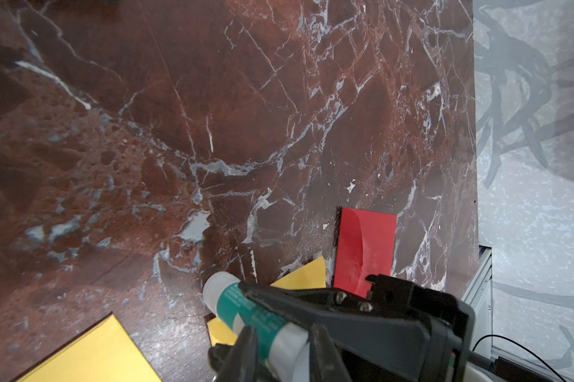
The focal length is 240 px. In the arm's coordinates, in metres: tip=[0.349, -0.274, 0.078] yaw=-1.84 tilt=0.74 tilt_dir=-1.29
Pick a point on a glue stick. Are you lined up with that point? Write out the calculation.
Glue stick: pixel (237, 308)
Going straight down, the gripper lands at: (269, 326)
Error right in the image ≈ -0.001 m
Error up in the image ≈ -0.004 m
Image right, in the arm's axes = (cos(yaw), sin(yaw)) = (cos(-1.84), sin(-1.84)) = (-0.266, -0.964)
Image up, in the arm's axes = (-sin(yaw), cos(yaw)) = (0.964, -0.266)
Move = error right × image right + error up × image up = -0.001 × (-0.266, -0.964) + (-0.004) × (0.964, -0.266) = (-0.004, 0.002) m
New position = tip + move = (0.349, -0.274) + (-0.004, 0.002) = (0.345, -0.272) m
Length of the move = √((-0.004)² + 0.002²) = 0.004 m
Lined up (within 0.02 m)? 0.004 < 0.02, so yes
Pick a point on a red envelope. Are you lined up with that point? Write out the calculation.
Red envelope: pixel (366, 243)
Going straight down, the gripper lands at: (269, 326)
Error right in the image ≈ 0.173 m
Error up in the image ≈ -0.011 m, after correcting for the viewing angle (in raw pixels, the point is above the landing spot)
Image right, in the arm's axes = (cos(yaw), sin(yaw)) = (cos(-1.84), sin(-1.84)) = (-0.266, -0.964)
Image up, in the arm's axes = (-sin(yaw), cos(yaw)) = (0.964, -0.266)
Move = error right × image right + error up × image up = 0.173 × (-0.266, -0.964) + (-0.011) × (0.964, -0.266) = (-0.057, -0.164) m
New position = tip + move = (0.349, -0.274) + (-0.057, -0.164) = (0.292, -0.438) m
Length of the move = √((-0.057)² + (-0.164)²) = 0.174 m
Lined up (within 0.02 m)? 0.174 ≥ 0.02, so no
